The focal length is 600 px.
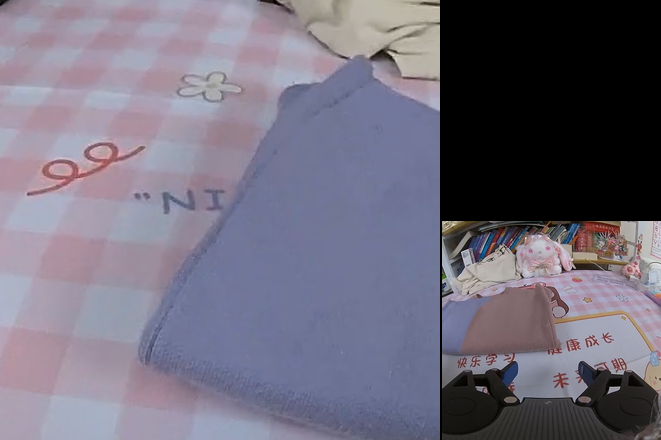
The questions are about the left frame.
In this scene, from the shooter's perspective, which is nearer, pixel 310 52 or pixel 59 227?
pixel 59 227

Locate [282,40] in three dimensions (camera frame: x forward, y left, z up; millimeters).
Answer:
(428, -39, 132)

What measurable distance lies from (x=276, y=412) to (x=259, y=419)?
0.053 feet

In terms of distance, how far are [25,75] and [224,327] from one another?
26.4 centimetres

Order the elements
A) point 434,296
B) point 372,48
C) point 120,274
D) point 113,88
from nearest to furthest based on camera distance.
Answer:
1. point 434,296
2. point 120,274
3. point 113,88
4. point 372,48

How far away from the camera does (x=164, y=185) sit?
0.292m

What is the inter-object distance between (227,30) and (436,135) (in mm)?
201

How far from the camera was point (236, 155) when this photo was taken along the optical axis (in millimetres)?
313

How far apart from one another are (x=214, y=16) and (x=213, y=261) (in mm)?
311

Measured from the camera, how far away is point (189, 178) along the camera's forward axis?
296 millimetres

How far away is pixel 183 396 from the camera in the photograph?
204 mm

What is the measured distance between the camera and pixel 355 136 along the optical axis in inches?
10.90

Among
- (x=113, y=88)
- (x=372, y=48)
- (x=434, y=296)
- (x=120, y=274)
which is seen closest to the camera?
(x=434, y=296)

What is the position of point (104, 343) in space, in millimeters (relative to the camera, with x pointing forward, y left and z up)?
(220, 44, -44)

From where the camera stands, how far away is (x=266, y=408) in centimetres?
18.2

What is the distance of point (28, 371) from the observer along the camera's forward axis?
0.210 meters

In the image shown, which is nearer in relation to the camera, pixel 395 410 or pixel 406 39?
pixel 395 410

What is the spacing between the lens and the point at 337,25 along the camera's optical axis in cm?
42.0

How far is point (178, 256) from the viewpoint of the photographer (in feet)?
0.841

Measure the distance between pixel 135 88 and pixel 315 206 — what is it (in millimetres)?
174

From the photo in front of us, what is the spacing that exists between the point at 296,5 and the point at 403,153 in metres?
0.209

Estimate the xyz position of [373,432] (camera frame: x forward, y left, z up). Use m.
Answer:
(0.182, -0.049, -0.069)

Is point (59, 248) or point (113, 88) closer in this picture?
point (59, 248)
